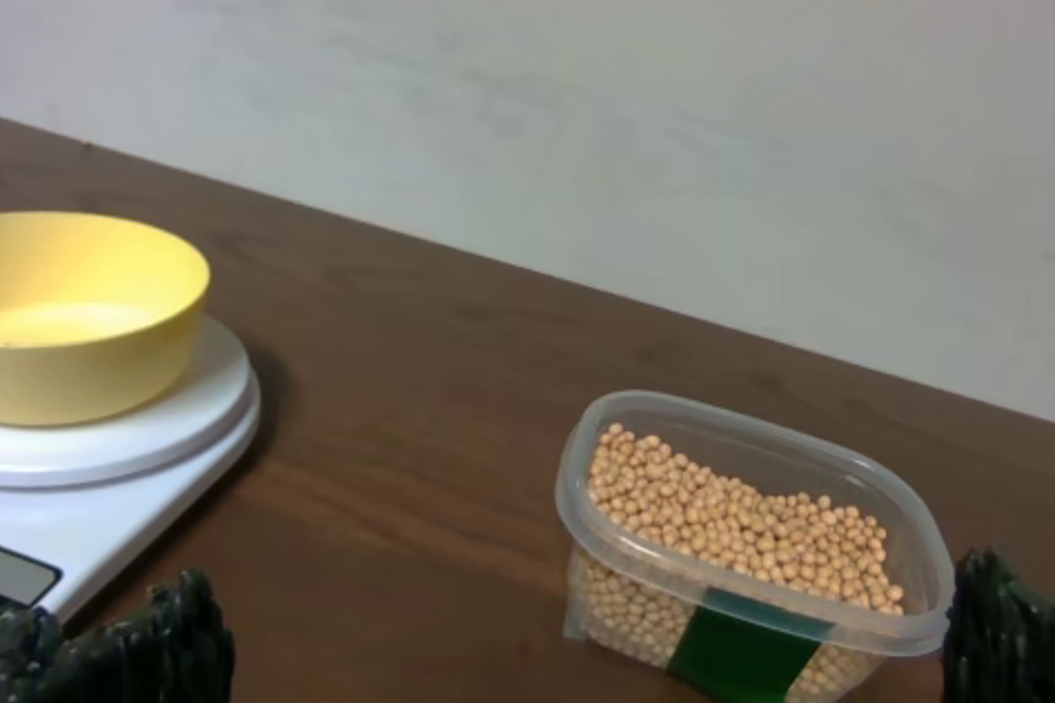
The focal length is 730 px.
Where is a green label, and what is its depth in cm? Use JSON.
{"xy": [740, 659], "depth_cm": 27.6}
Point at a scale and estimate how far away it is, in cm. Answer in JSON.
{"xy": [16, 512], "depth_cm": 26.6}
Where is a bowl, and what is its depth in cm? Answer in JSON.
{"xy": [36, 303], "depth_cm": 33.2}
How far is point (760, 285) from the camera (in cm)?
59.0
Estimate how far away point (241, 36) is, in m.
0.558
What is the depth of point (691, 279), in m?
0.597
